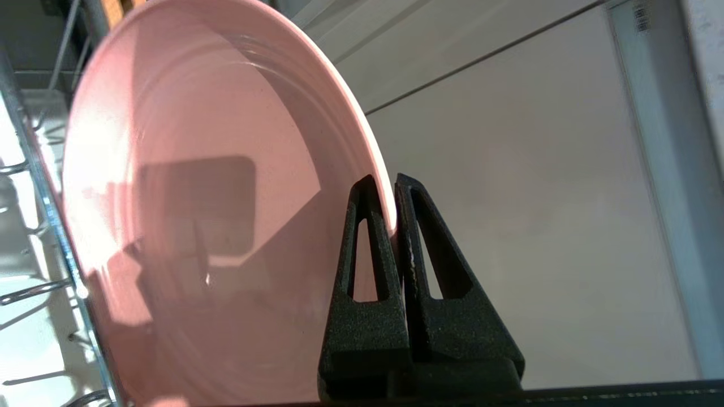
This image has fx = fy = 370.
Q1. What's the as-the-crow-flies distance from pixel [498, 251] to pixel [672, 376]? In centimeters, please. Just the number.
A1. 15.1

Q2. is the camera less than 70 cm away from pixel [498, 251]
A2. Yep.

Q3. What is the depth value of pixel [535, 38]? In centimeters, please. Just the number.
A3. 28.0

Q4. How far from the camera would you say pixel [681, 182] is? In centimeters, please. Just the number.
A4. 24.0

